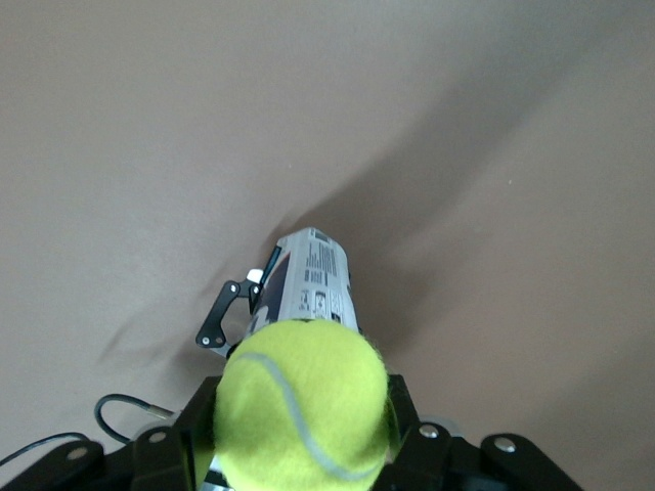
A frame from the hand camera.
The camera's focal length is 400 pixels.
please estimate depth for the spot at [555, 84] It's 32.6cm away.
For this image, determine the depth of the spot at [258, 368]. 12.1cm, roughly.
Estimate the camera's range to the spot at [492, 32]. Close to 31.4cm.
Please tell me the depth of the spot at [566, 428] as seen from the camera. Around 45.0cm.
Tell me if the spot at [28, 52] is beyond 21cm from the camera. yes
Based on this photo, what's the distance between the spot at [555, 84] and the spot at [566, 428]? About 37.5cm.
